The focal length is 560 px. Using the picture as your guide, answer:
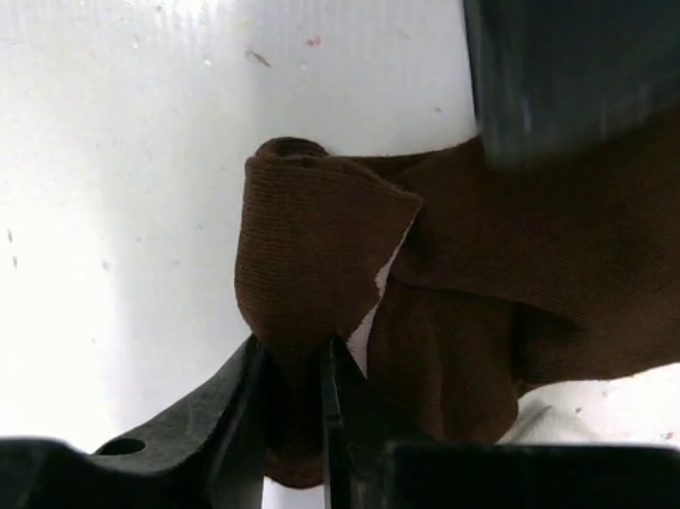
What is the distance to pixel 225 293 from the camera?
0.162 m

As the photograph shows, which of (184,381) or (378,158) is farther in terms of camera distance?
(184,381)

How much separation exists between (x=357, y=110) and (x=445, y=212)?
0.115 ft

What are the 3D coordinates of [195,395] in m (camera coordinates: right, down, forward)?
(-0.026, 0.025, 0.097)

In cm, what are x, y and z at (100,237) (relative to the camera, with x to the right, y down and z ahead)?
(-6.9, -0.5, 15.7)

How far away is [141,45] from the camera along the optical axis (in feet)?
0.464

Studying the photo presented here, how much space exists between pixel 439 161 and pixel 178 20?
0.246ft

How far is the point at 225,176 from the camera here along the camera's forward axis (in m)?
0.152

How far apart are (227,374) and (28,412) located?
10.7cm

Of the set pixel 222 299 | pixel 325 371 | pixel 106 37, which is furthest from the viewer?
pixel 222 299

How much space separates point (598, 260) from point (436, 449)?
12.4cm

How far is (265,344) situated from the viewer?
129 millimetres

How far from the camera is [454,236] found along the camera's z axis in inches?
5.60

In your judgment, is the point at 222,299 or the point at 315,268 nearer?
the point at 315,268

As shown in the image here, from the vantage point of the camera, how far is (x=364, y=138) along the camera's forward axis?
0.149 meters

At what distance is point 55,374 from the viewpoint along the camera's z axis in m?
0.171

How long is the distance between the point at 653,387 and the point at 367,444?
0.134m

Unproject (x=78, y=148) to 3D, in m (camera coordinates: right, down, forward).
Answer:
(-0.072, -0.029, 0.149)

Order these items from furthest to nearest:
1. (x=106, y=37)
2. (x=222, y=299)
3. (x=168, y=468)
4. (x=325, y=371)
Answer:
(x=222, y=299), (x=106, y=37), (x=325, y=371), (x=168, y=468)

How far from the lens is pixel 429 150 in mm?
150

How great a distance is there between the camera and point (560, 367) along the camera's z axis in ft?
0.492

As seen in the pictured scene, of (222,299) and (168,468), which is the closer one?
(168,468)

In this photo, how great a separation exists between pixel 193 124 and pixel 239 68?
1.9 centimetres
